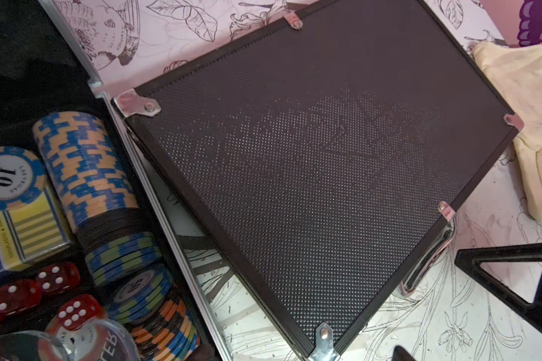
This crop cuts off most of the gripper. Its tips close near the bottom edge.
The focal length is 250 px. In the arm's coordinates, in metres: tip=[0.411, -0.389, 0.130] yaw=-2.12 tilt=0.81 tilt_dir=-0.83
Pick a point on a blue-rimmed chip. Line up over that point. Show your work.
Blue-rimmed chip: pixel (5, 176)
Where the gripper would land: (263, 328)
Offset right in the picture ~ -0.167 m
Offset up in the picture ~ 0.089 m
Picture right, in the arm's axes = (cos(yaw), sin(yaw)) = (cos(-2.12), sin(-2.12)) = (-0.522, -0.853)
Picture up, in the arm's axes = (-sin(yaw), cos(yaw)) = (0.853, -0.522)
Move = offset right * picture right + offset up * picture up = -0.167 * (-0.522, -0.853) + 0.089 * (0.853, -0.522) = (0.163, 0.096) m
Goal = tip + move = (0.411, -0.389) + (0.163, 0.096) = (0.574, -0.293) m
Length of the move = sqrt(0.163**2 + 0.096**2) = 0.189 m
Lined up before the move (within 0.02 m)? 0.189 >= 0.02, so no
